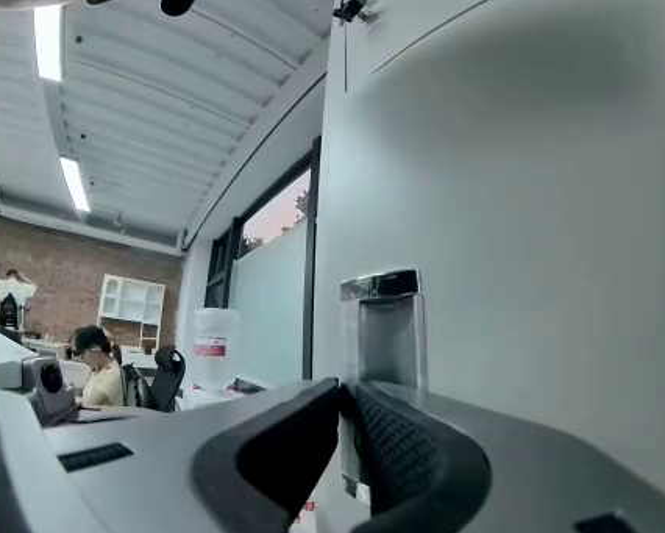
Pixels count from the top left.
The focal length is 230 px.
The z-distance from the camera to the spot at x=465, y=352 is 8.3 cm.
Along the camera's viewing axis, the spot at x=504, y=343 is 7.3 cm out.
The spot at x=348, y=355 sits 11.0 cm from the camera.
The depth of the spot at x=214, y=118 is 173.2 cm.
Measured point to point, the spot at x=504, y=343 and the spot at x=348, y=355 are 6.9 cm apart.
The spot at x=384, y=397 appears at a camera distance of 8.5 cm.
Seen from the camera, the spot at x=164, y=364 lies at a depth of 147.9 cm.
